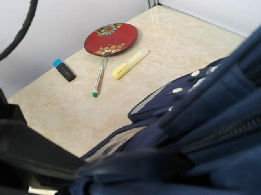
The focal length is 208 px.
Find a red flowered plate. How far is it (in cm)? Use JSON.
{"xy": [111, 37], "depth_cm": 60.7}
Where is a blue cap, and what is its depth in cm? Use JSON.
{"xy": [57, 63], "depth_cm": 56.7}
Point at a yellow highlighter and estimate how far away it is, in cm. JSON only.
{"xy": [129, 63], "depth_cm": 50.3}
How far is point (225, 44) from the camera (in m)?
0.498
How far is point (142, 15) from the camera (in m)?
0.674
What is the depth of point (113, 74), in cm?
48.9
